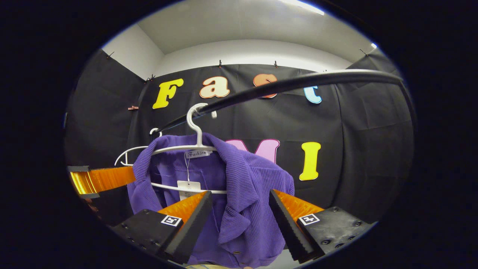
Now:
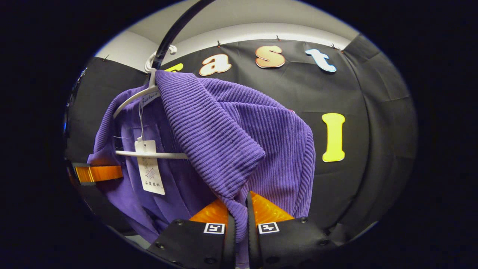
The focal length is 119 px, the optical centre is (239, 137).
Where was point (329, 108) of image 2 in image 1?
[309, 138]
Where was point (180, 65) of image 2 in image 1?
[181, 80]
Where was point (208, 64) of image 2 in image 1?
[209, 85]
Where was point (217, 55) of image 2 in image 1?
[217, 77]
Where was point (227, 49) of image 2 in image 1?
[227, 72]
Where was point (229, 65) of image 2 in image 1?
[228, 91]
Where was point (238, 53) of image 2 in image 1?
[236, 77]
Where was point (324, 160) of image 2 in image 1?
[300, 179]
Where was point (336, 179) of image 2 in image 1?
[310, 194]
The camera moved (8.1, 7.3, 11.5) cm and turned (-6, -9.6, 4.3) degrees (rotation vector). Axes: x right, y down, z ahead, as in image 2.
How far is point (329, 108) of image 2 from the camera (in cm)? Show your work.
Same point in image 1: (309, 138)
Lens distortion: too large to triangulate
Estimated depth ≈ 50.6 cm
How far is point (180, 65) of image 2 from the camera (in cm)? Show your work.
Same point in image 1: (181, 80)
Lens distortion: too large to triangulate
Estimated depth ≈ 76.2 cm
